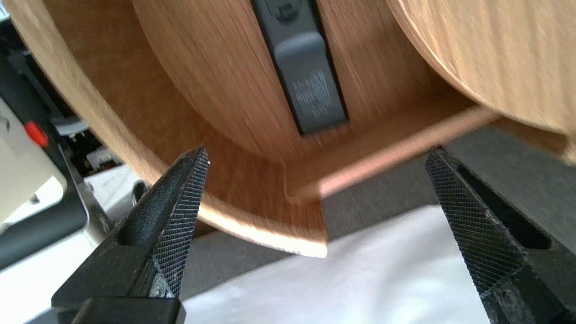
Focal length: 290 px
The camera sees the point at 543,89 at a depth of 17 centimeters.
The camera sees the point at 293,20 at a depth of 24 centimeters.
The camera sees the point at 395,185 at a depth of 65 centimeters.
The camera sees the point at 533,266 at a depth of 6 centimeters.
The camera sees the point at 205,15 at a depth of 24 centimeters.
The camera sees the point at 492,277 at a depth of 8 centimeters.
